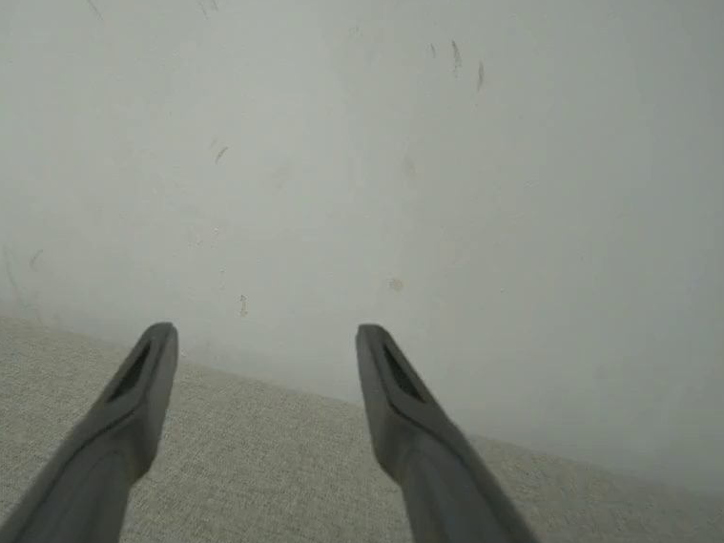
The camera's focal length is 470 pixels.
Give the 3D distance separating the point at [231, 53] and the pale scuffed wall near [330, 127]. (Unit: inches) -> approx 3.5 inches
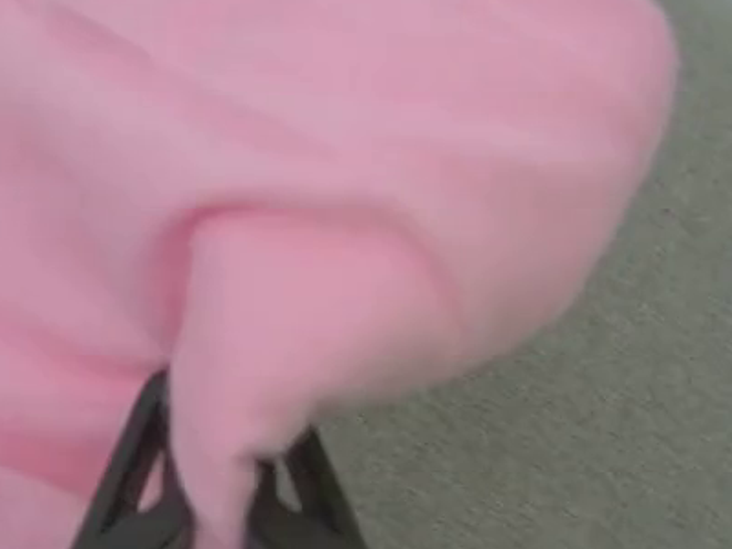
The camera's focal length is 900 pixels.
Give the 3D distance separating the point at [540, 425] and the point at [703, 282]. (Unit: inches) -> approx 3.2 inches
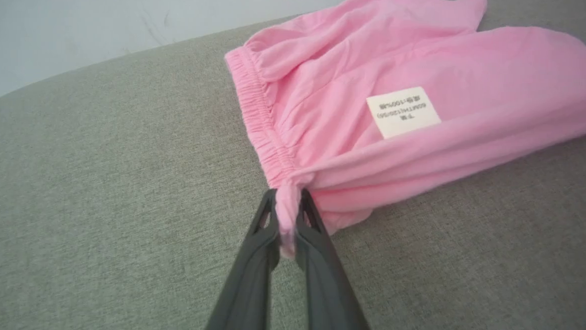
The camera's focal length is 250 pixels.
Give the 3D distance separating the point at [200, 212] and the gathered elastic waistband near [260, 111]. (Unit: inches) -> approx 3.3 inches
